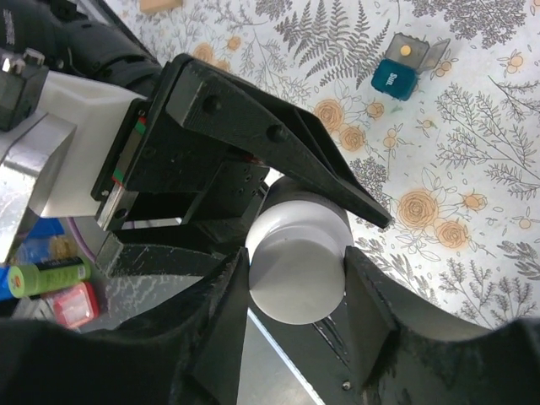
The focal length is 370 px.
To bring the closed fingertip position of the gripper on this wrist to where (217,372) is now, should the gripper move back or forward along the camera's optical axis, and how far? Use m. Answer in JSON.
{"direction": "back", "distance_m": 0.068}

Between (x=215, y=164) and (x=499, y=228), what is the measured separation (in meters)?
0.286

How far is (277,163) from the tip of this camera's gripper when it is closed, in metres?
0.042

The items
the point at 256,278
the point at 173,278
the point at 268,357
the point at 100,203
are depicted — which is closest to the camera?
the point at 256,278

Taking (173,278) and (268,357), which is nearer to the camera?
(268,357)

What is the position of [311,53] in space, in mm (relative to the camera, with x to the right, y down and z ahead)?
(50, -176, 428)

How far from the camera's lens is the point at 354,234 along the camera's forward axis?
1.330ft

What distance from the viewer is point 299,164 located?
0.547 feet

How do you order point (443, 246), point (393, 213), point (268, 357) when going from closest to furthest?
point (443, 246) < point (393, 213) < point (268, 357)

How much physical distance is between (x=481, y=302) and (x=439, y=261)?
0.054 meters

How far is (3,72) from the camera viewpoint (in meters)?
0.100

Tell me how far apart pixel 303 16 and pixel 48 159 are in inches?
15.72

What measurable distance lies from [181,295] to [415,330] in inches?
2.22

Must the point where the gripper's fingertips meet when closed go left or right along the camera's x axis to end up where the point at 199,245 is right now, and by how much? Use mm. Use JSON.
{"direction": "left", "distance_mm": 46}

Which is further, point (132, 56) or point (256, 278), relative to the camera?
point (132, 56)

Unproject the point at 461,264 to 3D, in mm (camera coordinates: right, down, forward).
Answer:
(190, 61, 345)

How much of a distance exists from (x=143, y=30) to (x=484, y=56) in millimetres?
489

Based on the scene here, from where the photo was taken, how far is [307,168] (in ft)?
0.552

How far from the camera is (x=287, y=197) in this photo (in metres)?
0.170

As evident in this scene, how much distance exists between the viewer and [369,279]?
0.098 meters

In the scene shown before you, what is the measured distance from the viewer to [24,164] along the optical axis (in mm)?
105

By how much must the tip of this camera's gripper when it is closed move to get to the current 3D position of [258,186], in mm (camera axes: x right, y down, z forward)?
(-18, -30, 79)

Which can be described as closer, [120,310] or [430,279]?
[430,279]

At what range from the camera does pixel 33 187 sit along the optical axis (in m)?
0.107

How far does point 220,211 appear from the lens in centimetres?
21.5

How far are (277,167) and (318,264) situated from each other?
0.165 ft

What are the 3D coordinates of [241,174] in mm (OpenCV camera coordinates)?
(-15, -16, 208)
